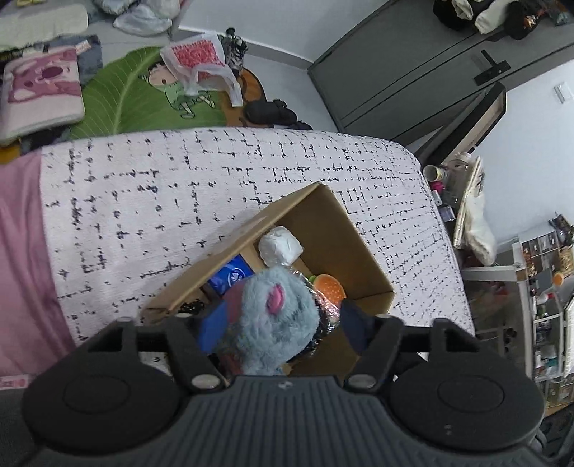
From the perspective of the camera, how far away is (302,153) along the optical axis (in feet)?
1.274

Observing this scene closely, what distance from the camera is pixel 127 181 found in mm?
219

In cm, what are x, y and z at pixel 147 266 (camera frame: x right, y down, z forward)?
(-12.4, 2.4, 21.9)

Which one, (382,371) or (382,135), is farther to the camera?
(382,135)

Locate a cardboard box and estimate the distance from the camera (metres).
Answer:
(362, 252), 0.279 metres

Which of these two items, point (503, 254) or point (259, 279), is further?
point (503, 254)

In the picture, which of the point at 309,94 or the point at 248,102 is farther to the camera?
the point at 309,94

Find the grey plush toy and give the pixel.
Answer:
(276, 316)

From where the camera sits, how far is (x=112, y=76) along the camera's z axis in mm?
659

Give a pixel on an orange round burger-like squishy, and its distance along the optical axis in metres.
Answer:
[328, 287], 0.303 metres

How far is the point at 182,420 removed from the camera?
44 millimetres

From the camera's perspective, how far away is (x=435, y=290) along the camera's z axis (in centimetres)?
55.3

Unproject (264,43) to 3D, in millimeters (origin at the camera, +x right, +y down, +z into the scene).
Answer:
(-106, -1033, 1128)

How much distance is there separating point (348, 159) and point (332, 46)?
1319 millimetres

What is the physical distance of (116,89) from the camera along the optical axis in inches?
26.16

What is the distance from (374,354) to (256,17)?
1387mm

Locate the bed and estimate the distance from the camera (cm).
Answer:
[144,201], 22.8 cm

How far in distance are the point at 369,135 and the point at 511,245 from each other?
0.914 m

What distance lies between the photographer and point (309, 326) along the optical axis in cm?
20.8

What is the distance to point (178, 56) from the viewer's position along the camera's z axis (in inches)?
30.12

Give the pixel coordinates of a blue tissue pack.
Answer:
(231, 275)

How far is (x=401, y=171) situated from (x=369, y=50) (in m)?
1.032

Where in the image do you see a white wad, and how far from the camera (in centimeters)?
(280, 246), 27.9 centimeters
